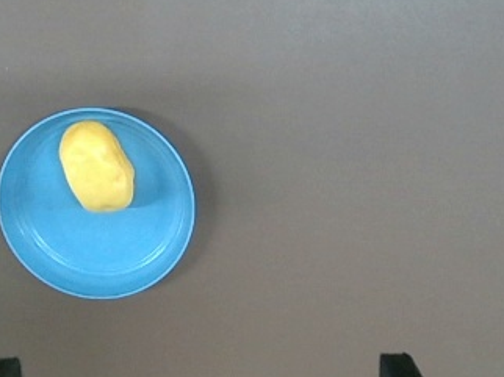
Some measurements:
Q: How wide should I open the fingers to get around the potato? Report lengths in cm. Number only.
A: 5.8
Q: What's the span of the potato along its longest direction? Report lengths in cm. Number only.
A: 9.2
